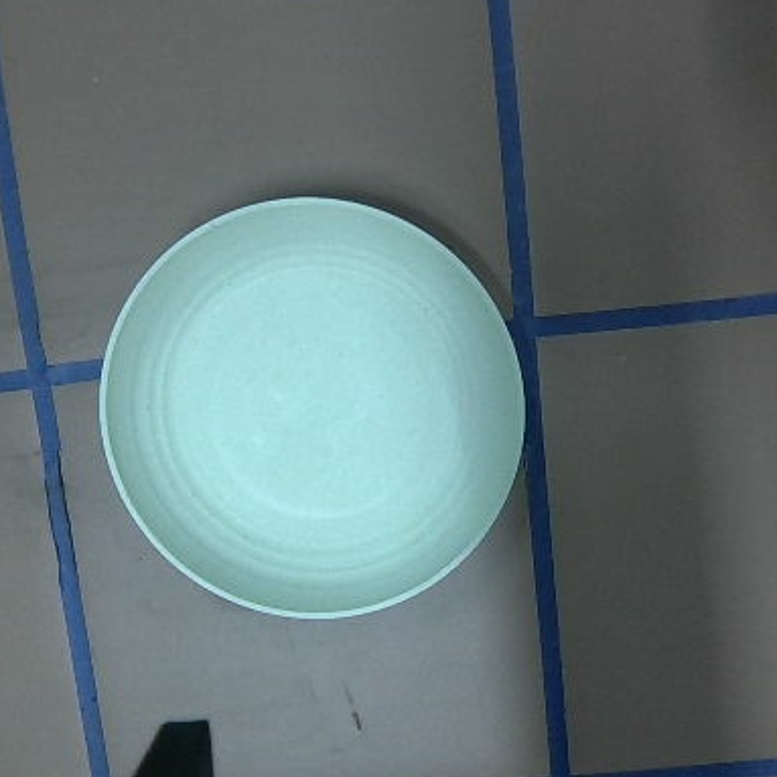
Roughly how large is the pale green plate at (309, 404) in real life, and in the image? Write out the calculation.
Real span: about 20.2 cm
Edges: (100, 407), (524, 407)
Span in the image = 524 - 100 = 424 px
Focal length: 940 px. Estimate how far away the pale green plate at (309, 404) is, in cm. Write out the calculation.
Distance from the camera = focal length * real span / span in the image = 940 * 20.2 / 424 = 44.8 cm
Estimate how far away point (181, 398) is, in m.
0.466
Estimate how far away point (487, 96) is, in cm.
44.6
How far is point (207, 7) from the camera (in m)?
0.443
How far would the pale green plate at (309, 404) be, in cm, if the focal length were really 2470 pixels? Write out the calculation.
Distance from the camera = focal length * real span / span in the image = 2470 * 20.2 / 424 = 117.7 cm
